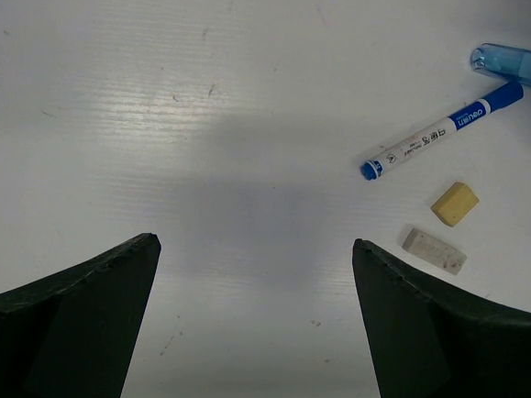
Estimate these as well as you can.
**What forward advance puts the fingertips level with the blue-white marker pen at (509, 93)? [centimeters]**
About 17.0cm.

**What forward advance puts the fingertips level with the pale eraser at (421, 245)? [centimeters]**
About 8.5cm.

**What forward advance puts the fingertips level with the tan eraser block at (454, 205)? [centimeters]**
About 10.8cm.

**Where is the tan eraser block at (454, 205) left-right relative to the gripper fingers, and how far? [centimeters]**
16.1cm to the right, roughly.

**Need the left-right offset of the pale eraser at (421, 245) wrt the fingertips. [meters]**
About 0.135m to the right, I think.

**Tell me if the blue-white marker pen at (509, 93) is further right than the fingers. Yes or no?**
yes

